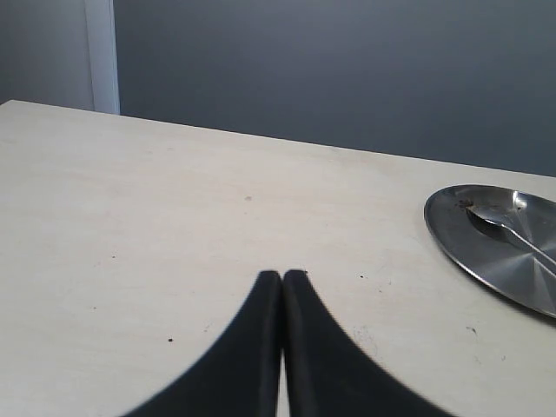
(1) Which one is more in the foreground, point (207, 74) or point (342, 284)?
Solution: point (342, 284)
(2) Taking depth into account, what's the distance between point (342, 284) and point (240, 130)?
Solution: about 736 millimetres
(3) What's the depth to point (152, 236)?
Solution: about 441 millimetres
